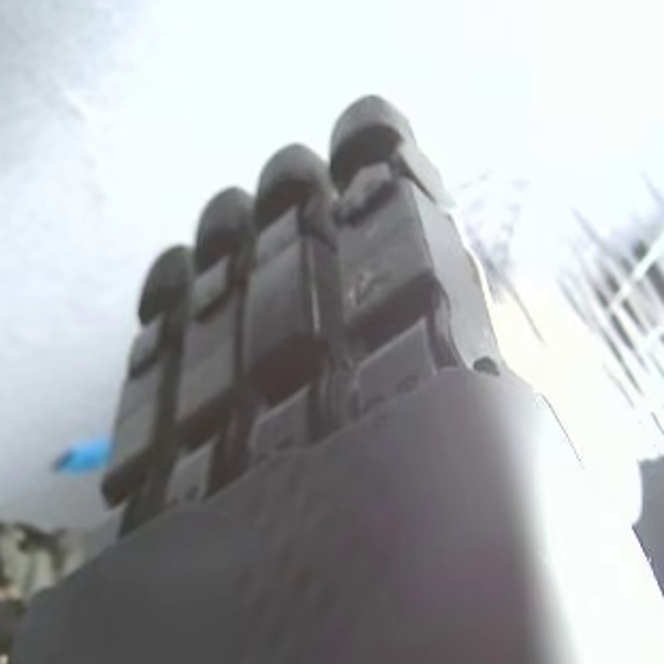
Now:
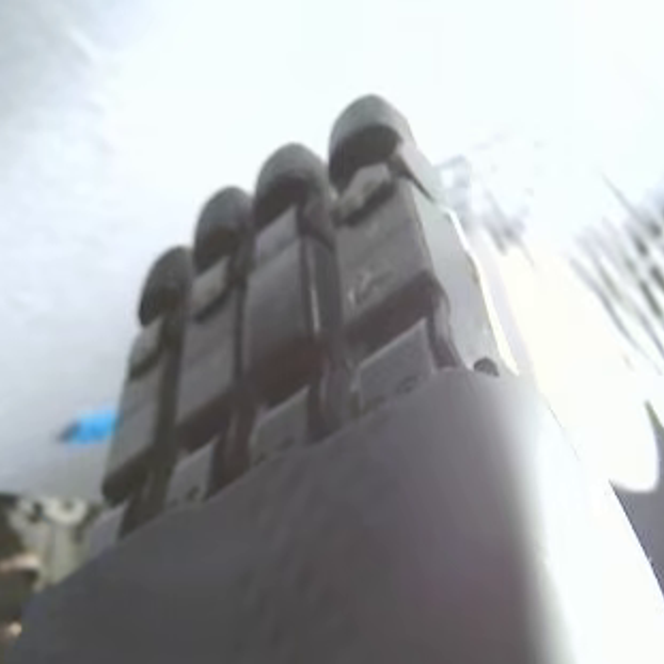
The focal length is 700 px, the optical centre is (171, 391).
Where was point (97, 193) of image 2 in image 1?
[91, 235]
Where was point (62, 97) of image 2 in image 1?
[60, 150]
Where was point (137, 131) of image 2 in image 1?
[129, 180]
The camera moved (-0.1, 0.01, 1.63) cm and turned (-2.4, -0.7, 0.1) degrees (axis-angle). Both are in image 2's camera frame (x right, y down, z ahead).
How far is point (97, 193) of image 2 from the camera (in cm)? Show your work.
In image 1: (91, 235)
Lens distortion: small
Corrected for the turn = (91, 235) rotated by (2.4, 0.7, -0.1) degrees = (99, 204)
Disparity in y = 204 − 193 = 11 px
Pixels from centre = 204 − 391 = -187 px
Depth = (focal length × move down − pixels from centre × move ahead) / disparity = (700 × 0.01 − (-187) × 1.63) / 11 = (7 − (-304.81)) / 11 = 311.81 / 11 = 28.3 cm
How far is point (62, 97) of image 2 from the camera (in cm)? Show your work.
In image 1: (60, 150)
Lens distortion: small
Corrected for the turn = (60, 150) rotated by (2.4, 0.7, -0.1) degrees = (67, 117)
Disparity in y = 117 − 97 = 20 px
Pixels from centre = 117 − 391 = -274 px
Depth = (focal length × move down − pixels from centre × move ahead) / disparity = (700 × 0.01 − (-274) × 1.63) / 20 = (7 − (-446.62)) / 20 = 453.62 / 20 = 22.7 cm
